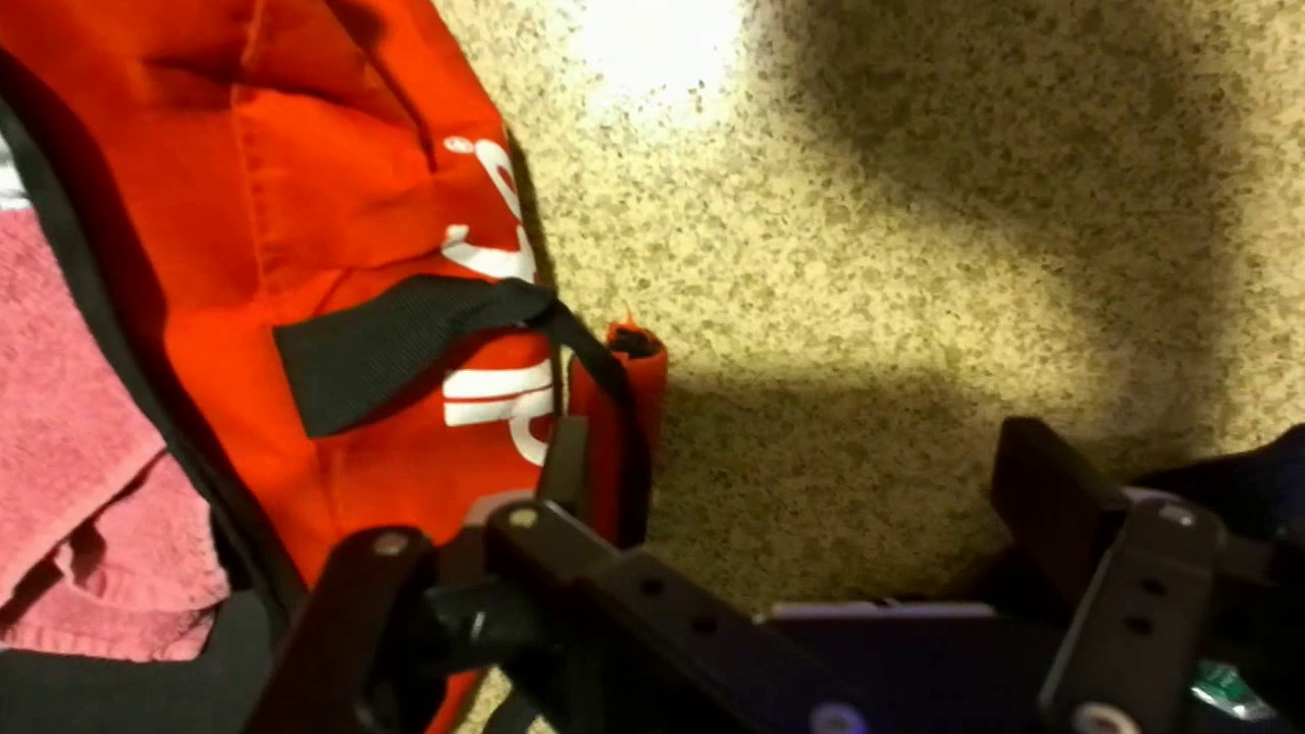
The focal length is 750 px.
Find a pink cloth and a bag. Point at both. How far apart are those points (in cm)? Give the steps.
Pink cloth: pixel (115, 587), depth ≈ 28.7 cm
Bag: pixel (256, 139), depth ≈ 19.6 cm
Gap across the image ≈ 17.7 cm
Depth gap = 28.7 − 19.6 = 9.1 cm
Distance = √(gap across the image² + depth gap²) = √(17.7² + 9.1²) = 19.9 cm
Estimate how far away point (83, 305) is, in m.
0.191
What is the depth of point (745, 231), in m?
0.306
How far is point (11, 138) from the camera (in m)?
0.165
